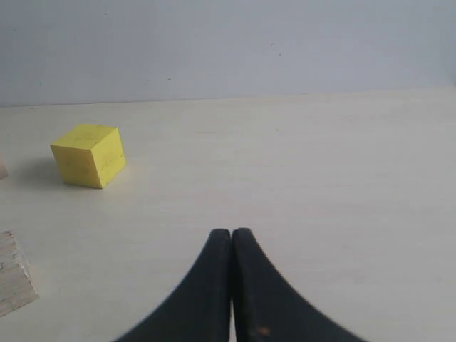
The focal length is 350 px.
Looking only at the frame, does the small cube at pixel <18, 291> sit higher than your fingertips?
no
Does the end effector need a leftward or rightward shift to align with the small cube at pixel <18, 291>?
left
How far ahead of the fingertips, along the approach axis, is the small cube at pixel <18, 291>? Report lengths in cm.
15.1cm
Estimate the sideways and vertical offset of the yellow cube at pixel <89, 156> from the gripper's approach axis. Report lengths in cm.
left by 16.9cm / down by 7.9cm
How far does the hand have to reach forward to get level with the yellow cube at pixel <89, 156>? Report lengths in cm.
31.3cm
